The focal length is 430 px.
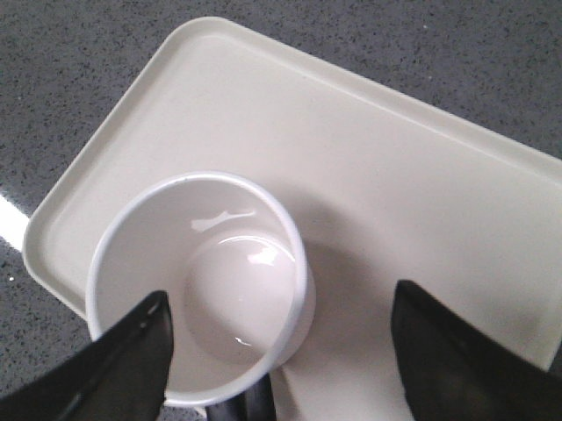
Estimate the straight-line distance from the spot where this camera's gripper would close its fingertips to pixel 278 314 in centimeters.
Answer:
13.9

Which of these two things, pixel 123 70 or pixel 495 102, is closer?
pixel 495 102

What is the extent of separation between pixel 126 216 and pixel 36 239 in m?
0.149

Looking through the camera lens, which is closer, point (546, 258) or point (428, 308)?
point (428, 308)

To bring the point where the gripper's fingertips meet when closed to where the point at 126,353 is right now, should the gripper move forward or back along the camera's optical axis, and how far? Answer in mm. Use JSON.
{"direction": "back", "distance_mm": 33}

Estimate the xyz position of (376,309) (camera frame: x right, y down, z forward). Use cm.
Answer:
(5.5, 6.1, 24.4)

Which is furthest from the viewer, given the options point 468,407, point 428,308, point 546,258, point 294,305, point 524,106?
point 524,106

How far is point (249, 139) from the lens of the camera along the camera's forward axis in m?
0.292

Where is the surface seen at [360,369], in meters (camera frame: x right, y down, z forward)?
(0.044, 0.092, 0.236)

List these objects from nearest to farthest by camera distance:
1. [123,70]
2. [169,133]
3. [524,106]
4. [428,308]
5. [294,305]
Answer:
[428,308] < [294,305] < [524,106] < [169,133] < [123,70]

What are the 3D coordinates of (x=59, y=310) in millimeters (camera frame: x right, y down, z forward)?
(-140, 71, 278)

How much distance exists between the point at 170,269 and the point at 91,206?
0.102 m

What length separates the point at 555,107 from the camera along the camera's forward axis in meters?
0.265

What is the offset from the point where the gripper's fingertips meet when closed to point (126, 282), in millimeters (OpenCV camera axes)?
(-73, 6, 82)

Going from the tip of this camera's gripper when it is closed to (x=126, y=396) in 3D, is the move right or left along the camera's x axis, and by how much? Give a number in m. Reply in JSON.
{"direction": "left", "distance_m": 0.032}

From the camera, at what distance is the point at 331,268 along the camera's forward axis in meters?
0.255

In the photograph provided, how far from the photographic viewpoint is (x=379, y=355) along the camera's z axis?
0.775 feet

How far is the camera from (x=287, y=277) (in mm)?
257

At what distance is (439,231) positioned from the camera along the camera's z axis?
251 mm

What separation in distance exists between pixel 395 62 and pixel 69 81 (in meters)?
0.244

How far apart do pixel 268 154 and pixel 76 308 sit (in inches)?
6.11

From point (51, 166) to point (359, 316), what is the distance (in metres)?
0.238

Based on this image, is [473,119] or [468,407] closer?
[468,407]

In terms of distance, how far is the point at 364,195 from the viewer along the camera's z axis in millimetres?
266

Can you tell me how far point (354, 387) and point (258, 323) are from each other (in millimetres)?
62

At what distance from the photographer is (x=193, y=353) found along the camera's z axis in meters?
0.233

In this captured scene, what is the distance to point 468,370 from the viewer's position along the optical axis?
74mm
